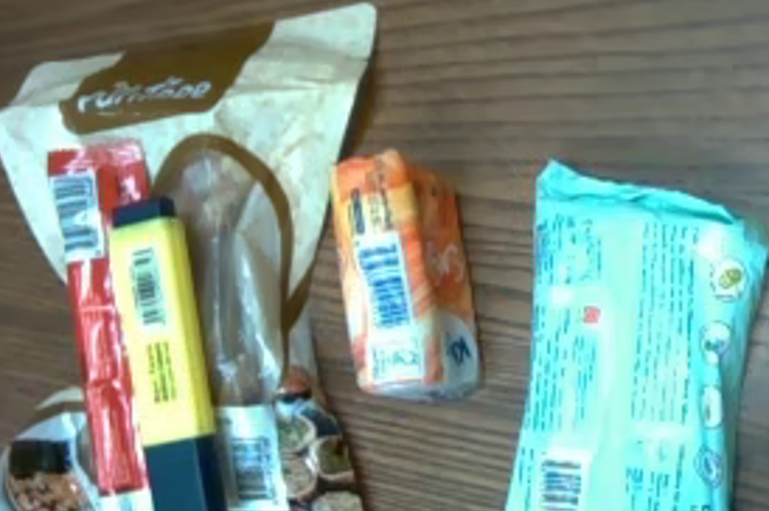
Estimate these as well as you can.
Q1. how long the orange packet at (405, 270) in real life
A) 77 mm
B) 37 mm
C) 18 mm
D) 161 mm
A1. A

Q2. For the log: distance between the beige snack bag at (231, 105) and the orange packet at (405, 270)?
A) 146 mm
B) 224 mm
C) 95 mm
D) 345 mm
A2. C

